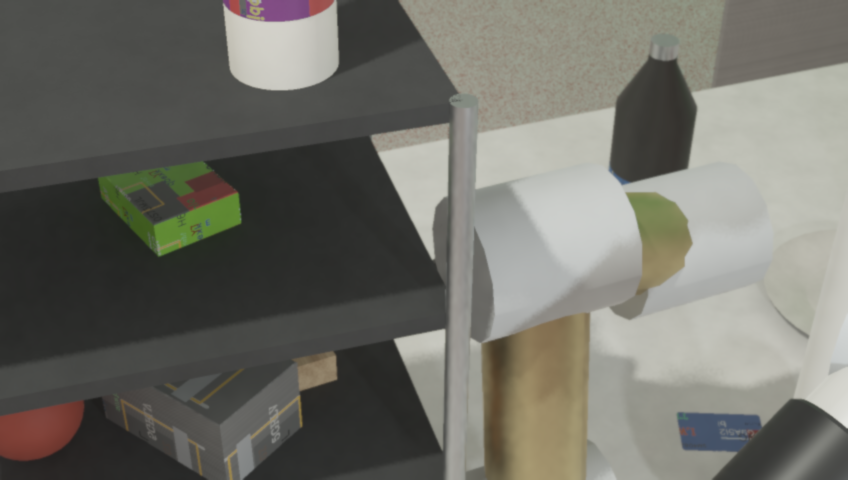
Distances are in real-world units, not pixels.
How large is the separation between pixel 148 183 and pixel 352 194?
13.5 cm

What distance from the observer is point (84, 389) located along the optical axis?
2.279 feet

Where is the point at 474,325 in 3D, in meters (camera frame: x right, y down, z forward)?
(0.034, 0.057, 0.835)

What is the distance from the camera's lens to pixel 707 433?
4.197ft

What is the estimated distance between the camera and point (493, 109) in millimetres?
3233

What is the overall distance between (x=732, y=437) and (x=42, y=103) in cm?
85.2

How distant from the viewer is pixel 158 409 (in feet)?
2.689

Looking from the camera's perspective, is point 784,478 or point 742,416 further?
point 742,416

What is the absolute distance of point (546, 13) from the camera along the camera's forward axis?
368.0 cm

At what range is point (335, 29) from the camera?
672 millimetres

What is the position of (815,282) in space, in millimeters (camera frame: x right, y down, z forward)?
(463, 50, 1475)

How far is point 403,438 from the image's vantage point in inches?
33.78

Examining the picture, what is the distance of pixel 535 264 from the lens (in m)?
0.796

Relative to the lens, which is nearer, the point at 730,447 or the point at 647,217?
the point at 647,217

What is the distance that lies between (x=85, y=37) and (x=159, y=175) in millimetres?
126

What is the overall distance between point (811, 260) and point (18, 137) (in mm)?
1104

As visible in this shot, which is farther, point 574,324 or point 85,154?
point 574,324

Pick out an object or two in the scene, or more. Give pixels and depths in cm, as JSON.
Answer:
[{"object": "card", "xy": [716, 431], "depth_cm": 128.2}]
